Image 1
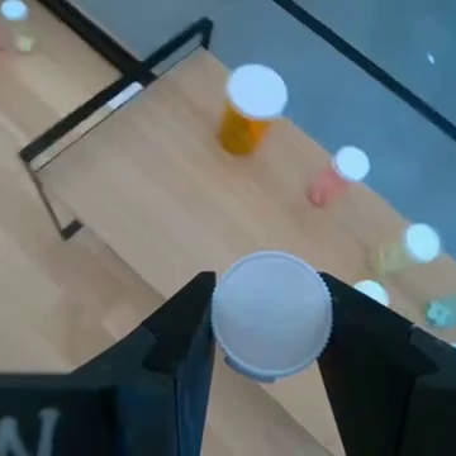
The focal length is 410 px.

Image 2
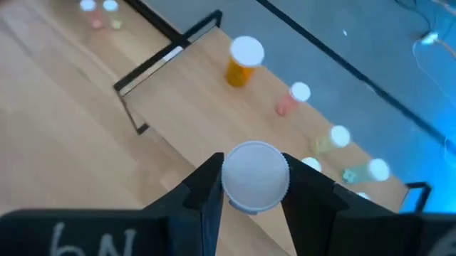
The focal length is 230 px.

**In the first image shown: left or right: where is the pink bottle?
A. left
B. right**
B. right

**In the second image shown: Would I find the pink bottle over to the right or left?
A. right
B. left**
A. right

